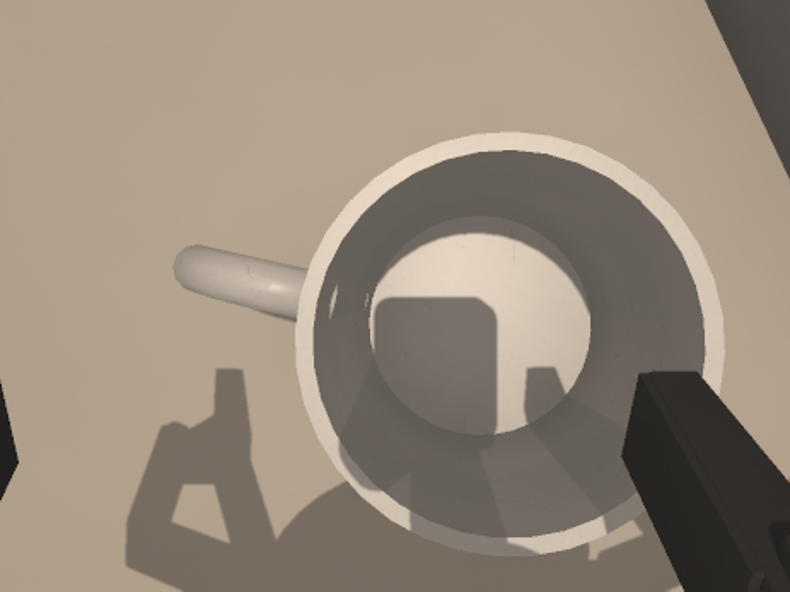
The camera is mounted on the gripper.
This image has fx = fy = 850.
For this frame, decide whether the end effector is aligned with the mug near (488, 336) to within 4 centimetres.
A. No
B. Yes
A
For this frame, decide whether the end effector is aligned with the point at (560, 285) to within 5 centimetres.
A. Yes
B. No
B
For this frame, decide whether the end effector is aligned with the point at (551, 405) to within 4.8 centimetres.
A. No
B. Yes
A
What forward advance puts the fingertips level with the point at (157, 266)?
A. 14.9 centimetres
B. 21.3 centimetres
A
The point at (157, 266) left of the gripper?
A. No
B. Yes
B
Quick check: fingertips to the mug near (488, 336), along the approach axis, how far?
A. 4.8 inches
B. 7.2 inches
A
